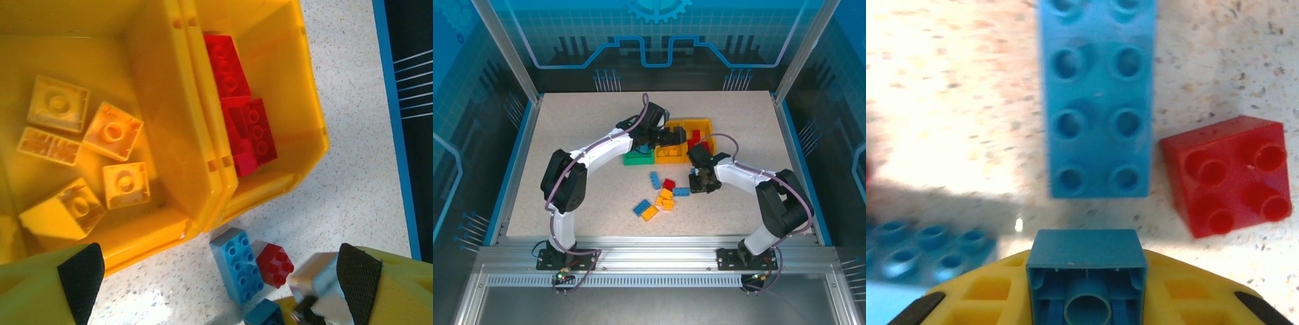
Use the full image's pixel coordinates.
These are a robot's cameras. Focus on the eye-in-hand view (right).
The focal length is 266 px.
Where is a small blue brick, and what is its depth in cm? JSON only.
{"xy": [1086, 270], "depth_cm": 7.3}
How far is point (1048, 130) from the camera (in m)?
0.08
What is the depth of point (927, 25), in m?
0.09
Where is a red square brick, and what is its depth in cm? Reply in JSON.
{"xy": [1231, 176], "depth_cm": 8.0}
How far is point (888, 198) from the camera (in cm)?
10.7
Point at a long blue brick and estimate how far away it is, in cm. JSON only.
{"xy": [1096, 101], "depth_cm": 7.4}
